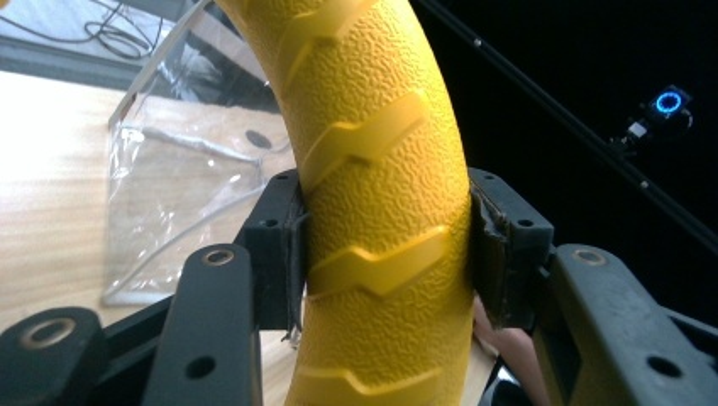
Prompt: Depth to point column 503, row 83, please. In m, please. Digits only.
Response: 1.315

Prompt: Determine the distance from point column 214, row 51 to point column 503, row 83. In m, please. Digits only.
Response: 1.157

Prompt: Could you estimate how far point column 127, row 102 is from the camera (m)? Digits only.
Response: 0.409

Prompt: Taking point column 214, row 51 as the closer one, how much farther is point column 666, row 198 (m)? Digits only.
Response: 0.658

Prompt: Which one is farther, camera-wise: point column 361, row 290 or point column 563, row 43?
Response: point column 563, row 43

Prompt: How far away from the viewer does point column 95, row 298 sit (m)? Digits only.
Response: 0.286

